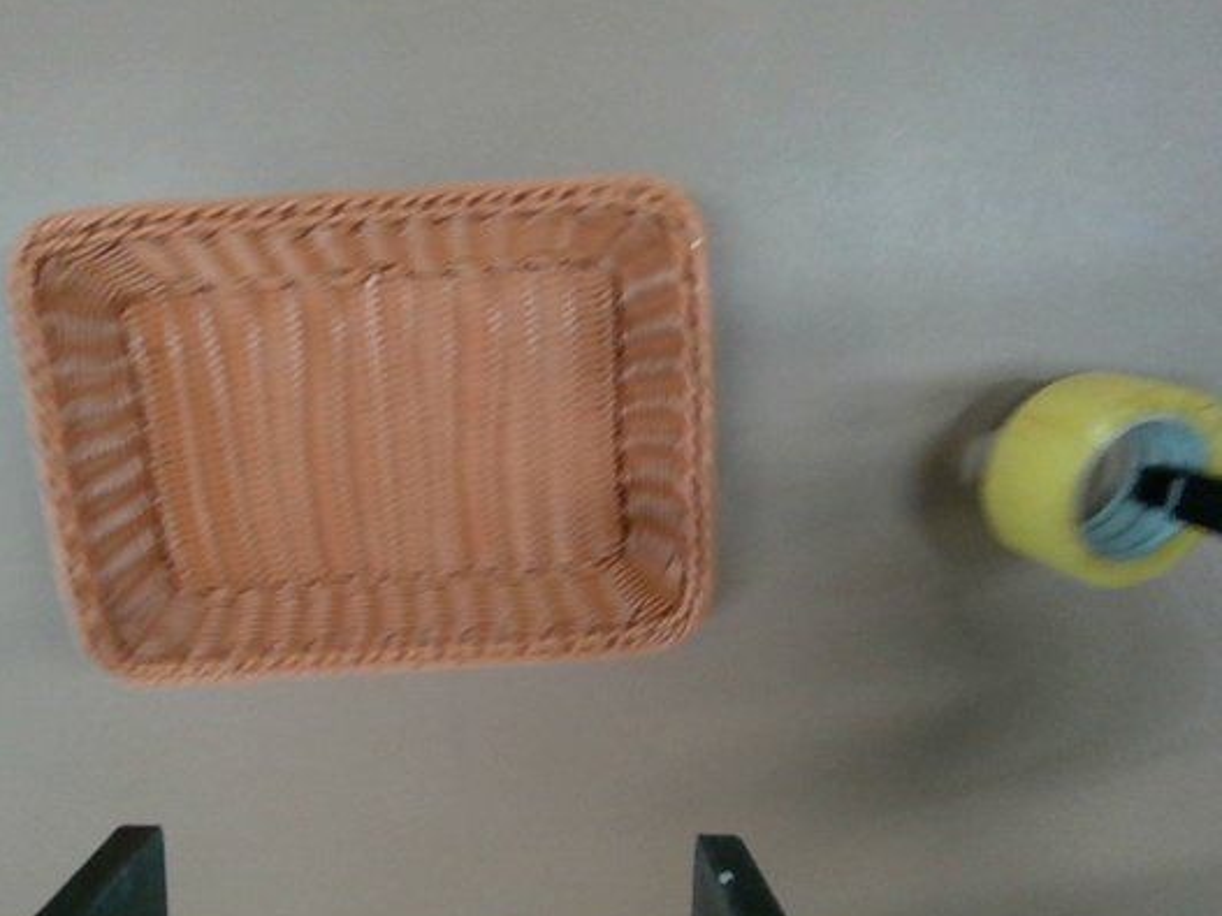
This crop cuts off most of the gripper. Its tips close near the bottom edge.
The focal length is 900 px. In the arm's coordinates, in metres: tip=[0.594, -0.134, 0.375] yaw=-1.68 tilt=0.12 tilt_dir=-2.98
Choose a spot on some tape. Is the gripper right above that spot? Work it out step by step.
Tape: pixel (1063, 476)
Going straight down, the gripper lands at: (448, 519)
Offset right in the image ≈ 0.323 m
Offset up in the image ≈ 0.028 m
Image right, in the arm's axes = (cos(yaw), sin(yaw)) = (cos(-1.68), sin(-1.68)) = (-0.109, -0.994)
Image up, in the arm's axes = (-sin(yaw), cos(yaw)) = (0.994, -0.109)
Move = offset right × image right + offset up × image up = 0.323 × (-0.109, -0.994) + 0.028 × (0.994, -0.109) = (-0.007, -0.324) m
Goal = tip + move = (0.594, -0.134) + (-0.007, -0.324) = (0.587, -0.458) m
Length of the move = √((-0.007)² + (-0.324)²) = 0.324 m
Lined up (within 0.02 m)? 0.324 ≥ 0.02, so no
